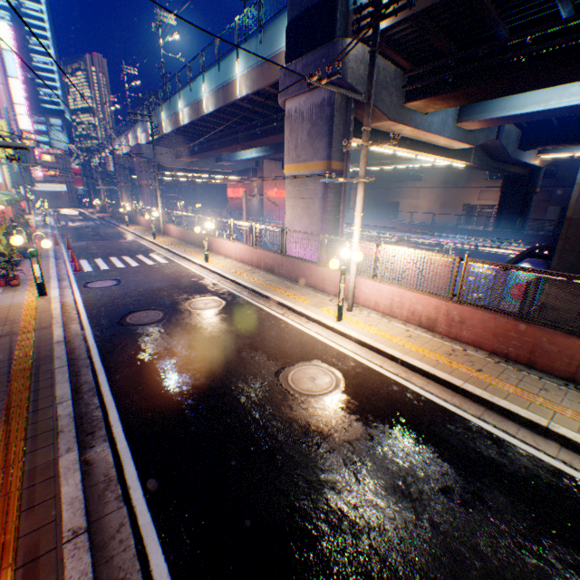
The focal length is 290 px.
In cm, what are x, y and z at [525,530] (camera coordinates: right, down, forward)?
(287, 293, 353)

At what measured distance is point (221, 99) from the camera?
1952 cm

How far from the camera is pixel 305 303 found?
1039cm

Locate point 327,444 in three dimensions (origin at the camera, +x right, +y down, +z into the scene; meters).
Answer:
(0.61, 2.50, 4.70)

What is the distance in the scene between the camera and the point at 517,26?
9.98 meters

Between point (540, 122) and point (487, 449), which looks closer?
point (487, 449)

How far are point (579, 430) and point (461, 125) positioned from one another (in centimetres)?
1774

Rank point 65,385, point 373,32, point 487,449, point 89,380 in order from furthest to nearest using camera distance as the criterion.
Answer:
point 373,32 → point 89,380 → point 65,385 → point 487,449

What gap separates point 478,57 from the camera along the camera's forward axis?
11.0 m

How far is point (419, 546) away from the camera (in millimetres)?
3340

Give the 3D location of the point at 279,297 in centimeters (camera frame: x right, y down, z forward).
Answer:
(-39, 29, 1088)

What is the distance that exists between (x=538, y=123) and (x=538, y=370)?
2486cm

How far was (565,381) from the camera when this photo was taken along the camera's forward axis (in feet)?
20.1

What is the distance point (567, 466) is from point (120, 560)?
6198 mm

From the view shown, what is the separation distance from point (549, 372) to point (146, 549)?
7958mm

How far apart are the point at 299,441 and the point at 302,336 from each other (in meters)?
3.78

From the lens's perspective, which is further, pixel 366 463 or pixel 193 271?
pixel 193 271

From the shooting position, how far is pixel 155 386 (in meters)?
6.01

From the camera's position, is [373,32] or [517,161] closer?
[373,32]

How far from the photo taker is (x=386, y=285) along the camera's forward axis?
9180mm

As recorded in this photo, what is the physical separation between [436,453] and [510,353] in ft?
12.5

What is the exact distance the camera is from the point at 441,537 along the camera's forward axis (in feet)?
11.3

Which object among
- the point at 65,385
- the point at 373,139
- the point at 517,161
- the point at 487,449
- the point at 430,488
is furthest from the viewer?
the point at 517,161
